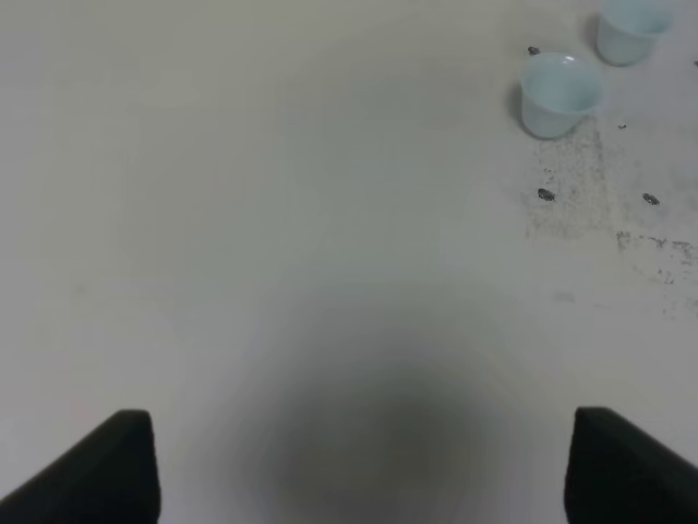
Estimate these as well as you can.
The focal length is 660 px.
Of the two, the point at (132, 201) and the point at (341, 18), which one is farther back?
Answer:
The point at (341, 18).
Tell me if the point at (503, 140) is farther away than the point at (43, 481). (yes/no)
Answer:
Yes.
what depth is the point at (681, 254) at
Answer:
422 millimeters.
